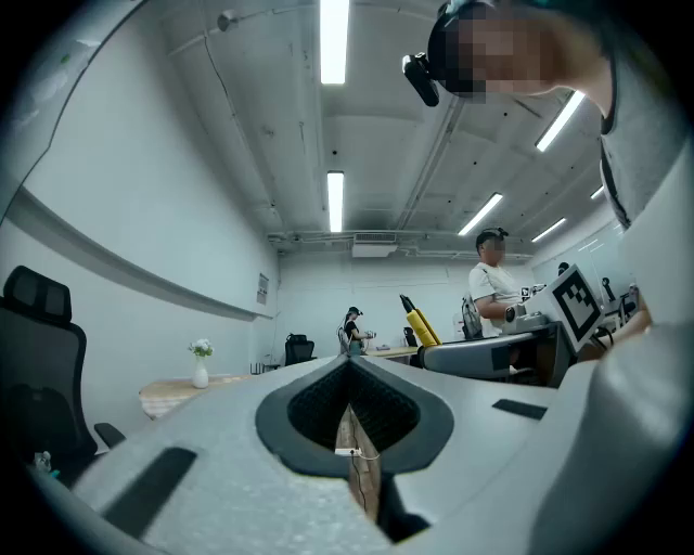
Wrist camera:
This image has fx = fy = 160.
The image puts the point at (267, 282) at a depth of 3.02 metres.
In this image, the depth of the point at (426, 180) is roughly 2.19 metres.
The point at (426, 180) lies at a distance from the point at (364, 250) of about 1.76 metres.
The point at (360, 299) has a depth from the camera of 3.47 metres.
